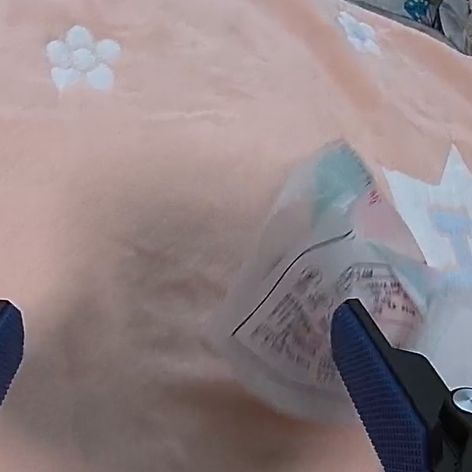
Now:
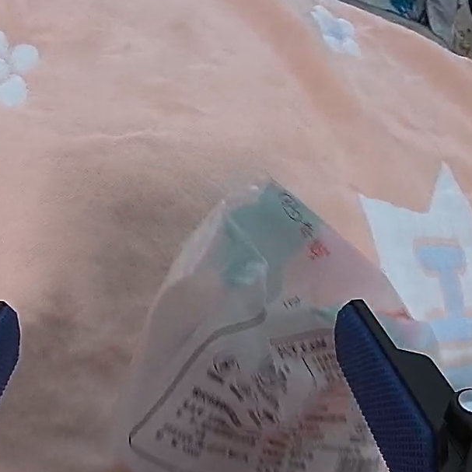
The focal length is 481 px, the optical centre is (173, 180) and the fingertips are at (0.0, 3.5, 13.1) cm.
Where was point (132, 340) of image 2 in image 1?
[213, 270]
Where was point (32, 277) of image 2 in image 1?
[129, 221]
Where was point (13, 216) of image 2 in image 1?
[111, 174]
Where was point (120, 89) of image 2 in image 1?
[188, 77]
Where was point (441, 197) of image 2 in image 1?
[451, 173]
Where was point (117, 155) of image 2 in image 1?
[191, 128]
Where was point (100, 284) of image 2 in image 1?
[184, 227]
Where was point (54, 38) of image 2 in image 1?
[131, 34]
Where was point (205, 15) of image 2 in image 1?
[251, 19]
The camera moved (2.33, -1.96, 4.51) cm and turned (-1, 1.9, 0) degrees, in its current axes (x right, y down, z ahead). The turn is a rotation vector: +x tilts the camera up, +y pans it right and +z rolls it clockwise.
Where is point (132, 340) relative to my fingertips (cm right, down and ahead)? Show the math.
Same point in image 1: (213, 270)
Lens distortion: small
Without the rotation = (213, 270) rotated by (1, -1.9, 0) degrees = (197, 261)
Parallax in y = 261 - 340 = -79 px
Pixels from centre = 261 - 180 = 81 px
Depth = (focal length * move down - pixels from centre * move ahead) / parallax = (481 * (-1.96) - 81 * 4.51) / (-79) = (-942.76 - 365.31) / (-79) = -1308.07 / (-79) = 16.6 cm
Right of the camera ≈ -1.5 cm
Down from the camera ≈ 5.7 cm
Offset = (right, down, depth) - fingertips = (-1.5, 5.7, 16.6) - (0.0, 3.5, 13.1) = (-1.5, 2.2, 3.5) cm
Would the fingertips close on that exact spot? no
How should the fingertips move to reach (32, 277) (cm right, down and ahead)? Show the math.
Same point in image 1: (129, 221)
Lens distortion: too large to triangulate
Depth ≈ 15.8 cm
Right of the camera ≈ -4.9 cm
Down from the camera ≈ 3.3 cm
Offset = (right, down, depth) - fingertips = (-4.9, 3.3, 15.8) - (0.0, 3.5, 13.1) = (-4.9, -0.2, 2.7) cm
Would the fingertips close on that exact spot? no
